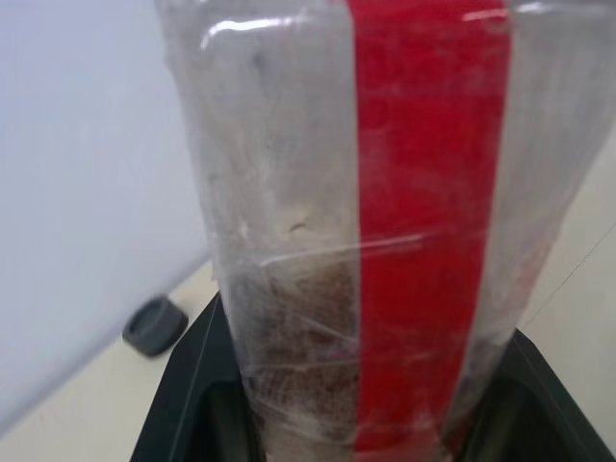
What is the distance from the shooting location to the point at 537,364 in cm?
7.4

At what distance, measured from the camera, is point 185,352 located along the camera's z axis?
6.8 cm

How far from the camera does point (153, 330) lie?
1.322 feet

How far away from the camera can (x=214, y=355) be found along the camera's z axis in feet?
0.20

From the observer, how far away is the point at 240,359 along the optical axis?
6.3cm

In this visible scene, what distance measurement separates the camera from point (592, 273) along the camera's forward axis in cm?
23.5

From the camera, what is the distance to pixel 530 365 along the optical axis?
2.81 inches

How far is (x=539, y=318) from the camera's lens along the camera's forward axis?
0.23 metres
